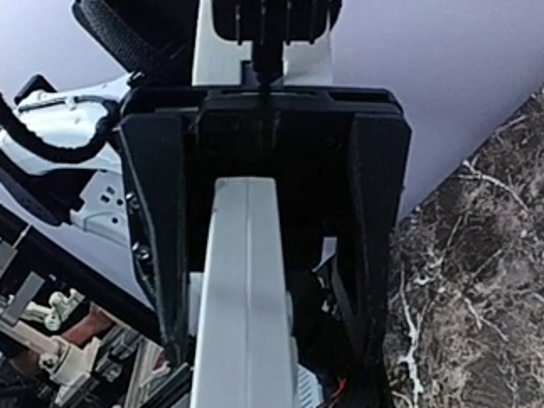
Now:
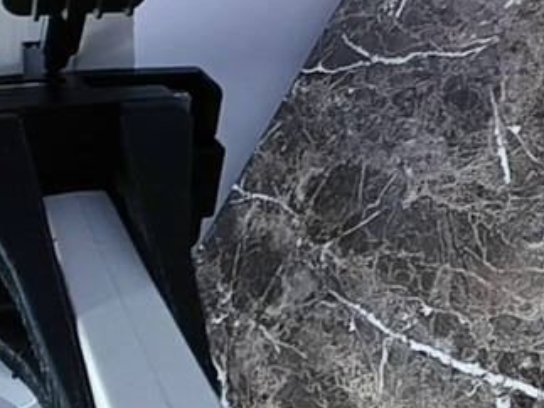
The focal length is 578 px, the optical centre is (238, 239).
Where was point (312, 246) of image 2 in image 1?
[536, 241]
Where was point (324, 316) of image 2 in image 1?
[533, 307]
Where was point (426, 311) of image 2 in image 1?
out of view
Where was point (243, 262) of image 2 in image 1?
[460, 235]
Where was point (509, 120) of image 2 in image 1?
out of view
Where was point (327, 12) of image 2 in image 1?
out of view
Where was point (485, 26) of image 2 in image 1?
out of view
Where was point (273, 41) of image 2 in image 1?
[534, 37]
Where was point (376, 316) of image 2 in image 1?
out of view
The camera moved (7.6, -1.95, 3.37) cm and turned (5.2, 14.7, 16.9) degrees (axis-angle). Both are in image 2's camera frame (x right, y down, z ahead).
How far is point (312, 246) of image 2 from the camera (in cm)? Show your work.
In image 1: (536, 241)
Lens distortion: too large to triangulate
Depth by eye ≈ 51.2 cm
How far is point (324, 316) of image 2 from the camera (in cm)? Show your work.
In image 1: (533, 307)
Lens distortion: too large to triangulate
Depth by eye ≈ 46.2 cm
